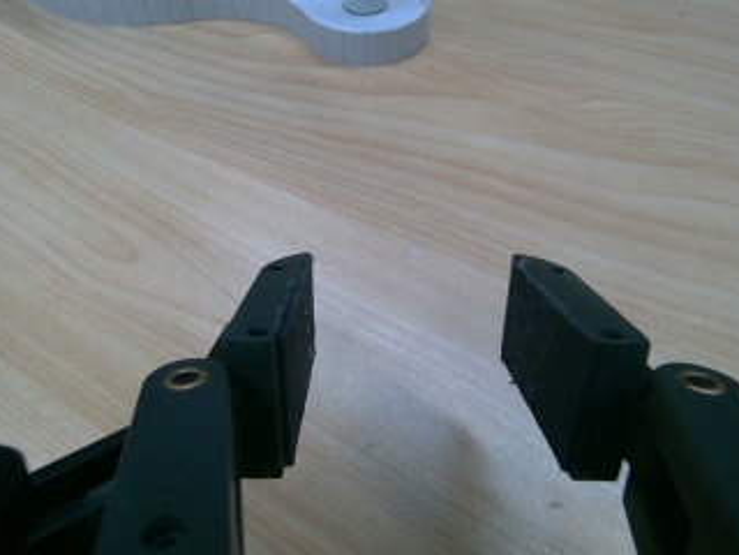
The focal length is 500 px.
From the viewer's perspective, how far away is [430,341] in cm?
13.6

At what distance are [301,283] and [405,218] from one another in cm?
7.6

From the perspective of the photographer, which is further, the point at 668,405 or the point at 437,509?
the point at 437,509

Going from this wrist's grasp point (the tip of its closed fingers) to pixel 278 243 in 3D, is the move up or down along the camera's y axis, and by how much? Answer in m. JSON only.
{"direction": "up", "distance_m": 0.019}

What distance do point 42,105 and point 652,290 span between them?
23.4 centimetres

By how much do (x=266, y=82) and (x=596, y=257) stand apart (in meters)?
0.15

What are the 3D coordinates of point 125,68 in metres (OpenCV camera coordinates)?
(-0.106, -0.091, 0.217)

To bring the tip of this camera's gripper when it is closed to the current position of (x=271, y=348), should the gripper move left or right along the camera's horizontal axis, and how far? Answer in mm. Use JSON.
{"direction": "left", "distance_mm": 23}

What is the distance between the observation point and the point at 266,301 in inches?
3.33

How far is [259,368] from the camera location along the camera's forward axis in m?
0.07

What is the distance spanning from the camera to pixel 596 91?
20.8 centimetres

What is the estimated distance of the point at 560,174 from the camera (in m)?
0.18

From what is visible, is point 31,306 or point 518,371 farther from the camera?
point 31,306

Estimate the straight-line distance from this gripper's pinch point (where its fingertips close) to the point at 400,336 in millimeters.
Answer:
26

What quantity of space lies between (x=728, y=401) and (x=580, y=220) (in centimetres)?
10.7

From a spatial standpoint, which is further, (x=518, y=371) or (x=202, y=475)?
(x=518, y=371)

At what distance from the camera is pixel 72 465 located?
0.06 metres

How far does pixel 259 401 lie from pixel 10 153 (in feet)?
0.56

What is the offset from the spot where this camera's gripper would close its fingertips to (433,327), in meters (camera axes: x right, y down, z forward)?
(0.009, 0.005, 0.027)

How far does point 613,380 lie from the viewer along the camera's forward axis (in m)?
0.07

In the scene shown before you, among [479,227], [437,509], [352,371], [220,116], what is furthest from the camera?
[220,116]

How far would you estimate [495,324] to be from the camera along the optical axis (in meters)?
0.14

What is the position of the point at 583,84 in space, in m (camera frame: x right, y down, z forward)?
(0.090, -0.081, 0.210)

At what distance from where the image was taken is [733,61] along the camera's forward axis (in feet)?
0.73

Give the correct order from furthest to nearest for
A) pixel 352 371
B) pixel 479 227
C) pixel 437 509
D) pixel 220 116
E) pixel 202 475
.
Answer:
pixel 220 116, pixel 479 227, pixel 352 371, pixel 437 509, pixel 202 475

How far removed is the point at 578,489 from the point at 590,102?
0.15 m

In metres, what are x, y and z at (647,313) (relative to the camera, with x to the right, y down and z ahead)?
(0.079, 0.010, 0.142)
